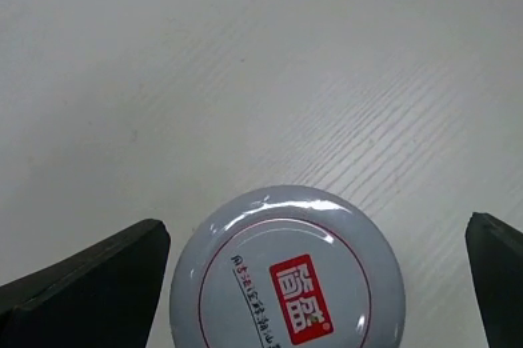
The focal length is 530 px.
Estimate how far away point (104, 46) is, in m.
0.25
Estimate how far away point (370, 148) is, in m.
0.23
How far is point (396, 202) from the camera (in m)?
0.23
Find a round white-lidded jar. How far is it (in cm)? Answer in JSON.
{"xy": [287, 290], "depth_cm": 13.2}
